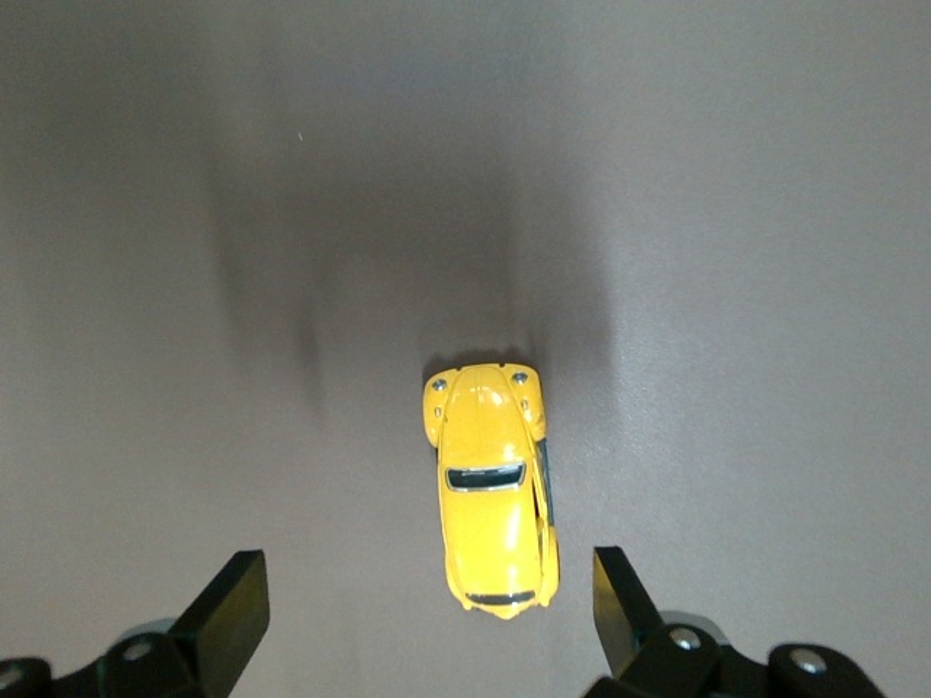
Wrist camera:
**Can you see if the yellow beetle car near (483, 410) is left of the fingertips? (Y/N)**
N

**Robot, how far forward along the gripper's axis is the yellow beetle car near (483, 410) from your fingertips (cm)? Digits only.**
3.2

